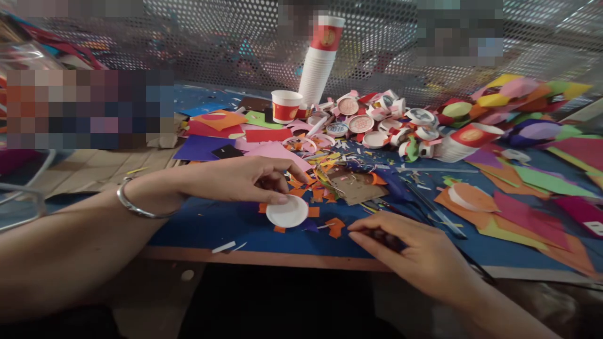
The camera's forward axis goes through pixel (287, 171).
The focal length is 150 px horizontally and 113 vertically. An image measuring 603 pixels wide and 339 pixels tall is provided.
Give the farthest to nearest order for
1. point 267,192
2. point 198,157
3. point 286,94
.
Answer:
1. point 286,94
2. point 198,157
3. point 267,192

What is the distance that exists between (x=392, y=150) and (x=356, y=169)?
166mm

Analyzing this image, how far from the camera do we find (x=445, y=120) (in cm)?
46.8

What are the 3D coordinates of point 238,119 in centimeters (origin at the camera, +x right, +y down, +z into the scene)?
(-11.8, -16.6, 36.7)

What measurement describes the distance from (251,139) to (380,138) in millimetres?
296

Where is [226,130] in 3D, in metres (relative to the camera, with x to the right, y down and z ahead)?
(-0.134, -0.119, 0.336)

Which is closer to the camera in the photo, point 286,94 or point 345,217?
point 345,217

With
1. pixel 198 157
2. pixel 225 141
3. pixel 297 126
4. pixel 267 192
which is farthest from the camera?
pixel 297 126

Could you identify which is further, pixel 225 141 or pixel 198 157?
pixel 225 141

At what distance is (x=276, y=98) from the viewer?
0.331 metres

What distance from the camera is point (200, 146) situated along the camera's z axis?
282 mm

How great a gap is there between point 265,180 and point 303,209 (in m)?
0.076

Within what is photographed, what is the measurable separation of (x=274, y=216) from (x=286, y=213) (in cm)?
1.7

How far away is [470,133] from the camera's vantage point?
12.11 inches

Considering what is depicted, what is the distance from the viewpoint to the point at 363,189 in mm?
268

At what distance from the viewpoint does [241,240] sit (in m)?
0.197

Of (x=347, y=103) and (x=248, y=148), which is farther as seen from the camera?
(x=347, y=103)

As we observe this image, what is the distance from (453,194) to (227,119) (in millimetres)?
509

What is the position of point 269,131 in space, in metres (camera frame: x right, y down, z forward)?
(-0.041, -0.123, 0.356)

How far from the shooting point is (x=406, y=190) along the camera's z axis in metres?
0.266

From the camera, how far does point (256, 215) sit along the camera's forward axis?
220mm

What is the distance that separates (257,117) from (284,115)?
0.078 m

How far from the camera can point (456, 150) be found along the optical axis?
33.3cm
